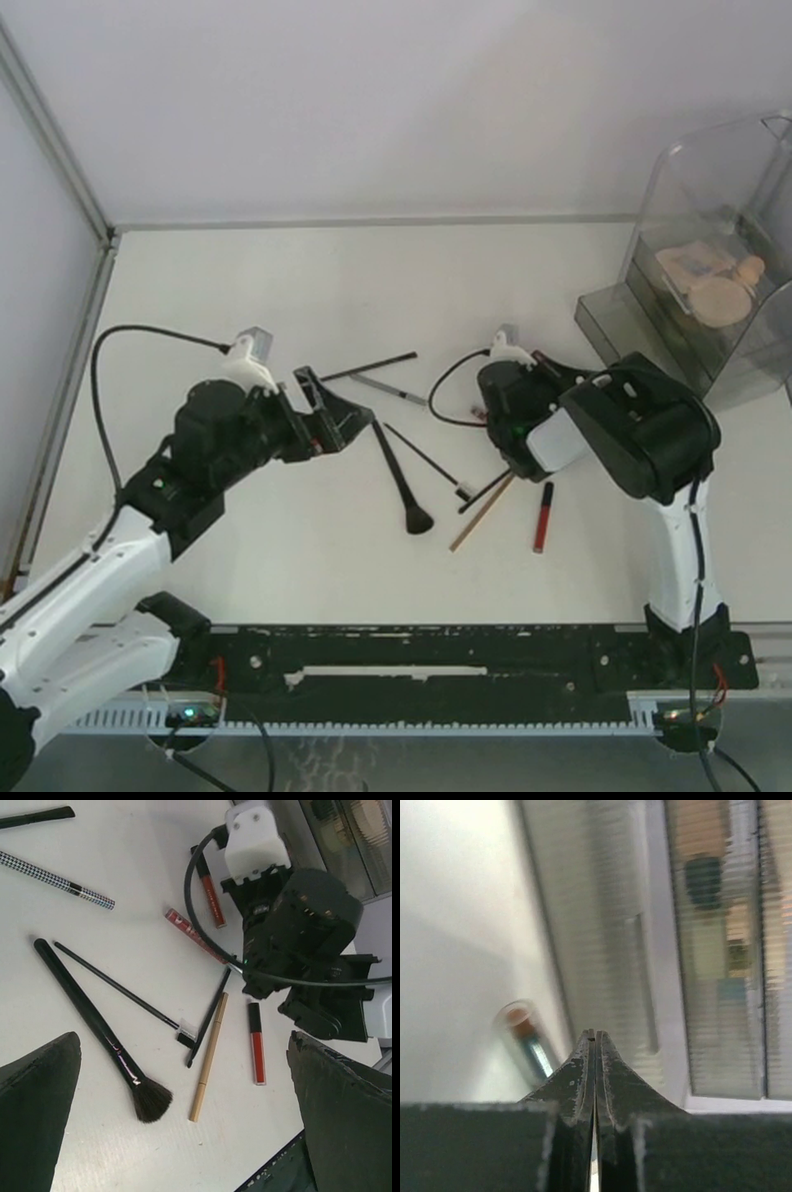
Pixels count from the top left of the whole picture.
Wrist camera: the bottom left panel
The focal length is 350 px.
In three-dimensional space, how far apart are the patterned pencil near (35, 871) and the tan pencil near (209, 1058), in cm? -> 25.1 centimetres.
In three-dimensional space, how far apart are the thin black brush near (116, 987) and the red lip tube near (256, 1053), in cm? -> 20.8 centimetres.
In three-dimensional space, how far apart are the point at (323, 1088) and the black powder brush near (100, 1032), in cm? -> 22.9 centimetres.
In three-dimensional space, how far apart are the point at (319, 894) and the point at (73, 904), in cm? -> 21.1 centimetres.
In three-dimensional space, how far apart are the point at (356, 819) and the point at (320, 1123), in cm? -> 51.9 centimetres.
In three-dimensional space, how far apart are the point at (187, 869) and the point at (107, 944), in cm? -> 14.0 centimetres.
